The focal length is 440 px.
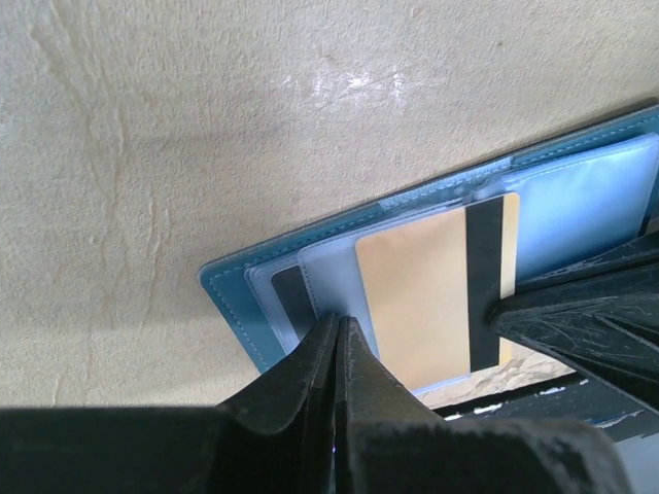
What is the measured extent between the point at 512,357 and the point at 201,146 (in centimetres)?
18.6

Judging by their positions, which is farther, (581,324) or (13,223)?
(581,324)

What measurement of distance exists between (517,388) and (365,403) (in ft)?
0.68

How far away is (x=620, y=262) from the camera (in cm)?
14.4

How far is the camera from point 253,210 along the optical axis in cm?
12.4

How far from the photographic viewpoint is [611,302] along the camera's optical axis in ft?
0.45

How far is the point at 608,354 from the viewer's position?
15.1cm

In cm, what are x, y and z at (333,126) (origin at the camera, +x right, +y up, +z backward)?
(0.1, 3.1, -11.4)

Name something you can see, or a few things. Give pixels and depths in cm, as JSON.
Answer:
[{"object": "steel-blue card holder", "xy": [229, 283], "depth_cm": 13.5}, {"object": "tan credit card", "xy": [414, 298], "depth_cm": 15.3}]

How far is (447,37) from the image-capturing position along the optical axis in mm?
107

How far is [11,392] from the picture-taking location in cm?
14.4

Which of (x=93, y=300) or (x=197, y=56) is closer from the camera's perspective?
(x=197, y=56)

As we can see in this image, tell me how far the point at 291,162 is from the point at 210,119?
0.02m

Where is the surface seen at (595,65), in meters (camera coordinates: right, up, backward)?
(0.077, 0.053, -0.123)

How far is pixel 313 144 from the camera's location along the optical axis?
0.382 feet

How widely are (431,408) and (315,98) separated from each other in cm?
18.3

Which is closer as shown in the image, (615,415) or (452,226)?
(452,226)

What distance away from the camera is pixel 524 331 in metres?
0.16
